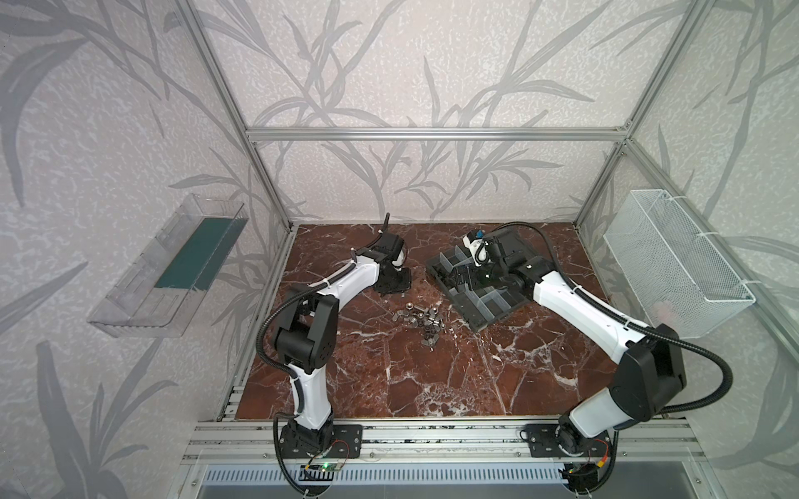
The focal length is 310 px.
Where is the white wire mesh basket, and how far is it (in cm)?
(669, 285), 80.9 cm
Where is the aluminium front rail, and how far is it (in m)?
(228, 441), 0.765 m
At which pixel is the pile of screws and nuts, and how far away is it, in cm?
(427, 319), 96.1 cm
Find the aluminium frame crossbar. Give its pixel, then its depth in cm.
(590, 134), 96.5 cm
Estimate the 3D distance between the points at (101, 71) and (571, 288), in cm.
92.9
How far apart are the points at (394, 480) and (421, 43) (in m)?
1.08
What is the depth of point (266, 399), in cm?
82.6
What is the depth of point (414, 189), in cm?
116.3
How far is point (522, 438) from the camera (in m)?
0.75
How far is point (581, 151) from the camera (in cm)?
105.0
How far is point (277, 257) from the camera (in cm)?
119.3
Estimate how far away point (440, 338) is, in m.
0.93
